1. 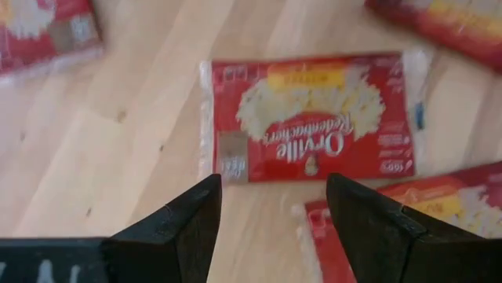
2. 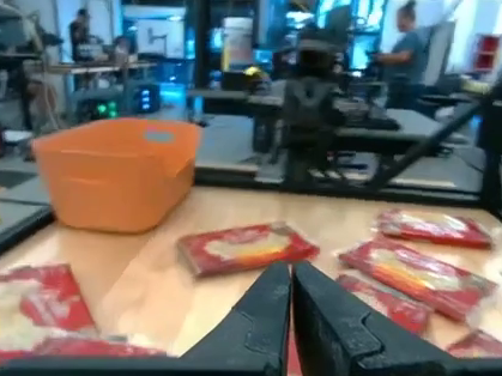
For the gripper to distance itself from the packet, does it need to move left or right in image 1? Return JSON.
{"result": "right"}
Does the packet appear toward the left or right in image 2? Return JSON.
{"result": "right"}
